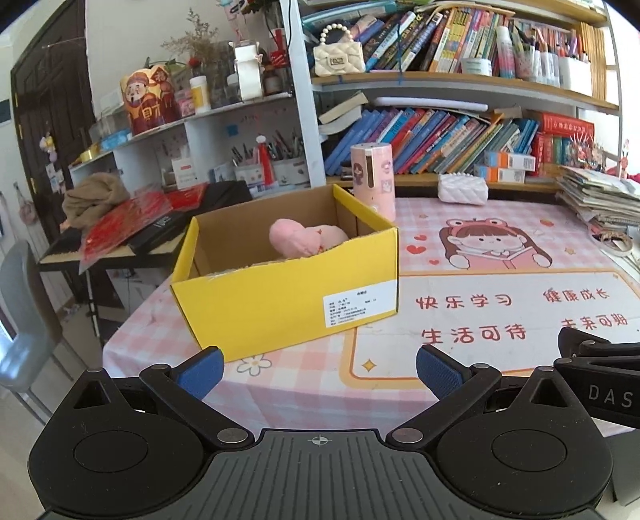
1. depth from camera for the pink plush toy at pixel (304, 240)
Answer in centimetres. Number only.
36.1
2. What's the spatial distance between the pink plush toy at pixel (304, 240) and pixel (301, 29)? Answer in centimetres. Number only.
60.6
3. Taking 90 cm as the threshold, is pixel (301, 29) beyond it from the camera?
no
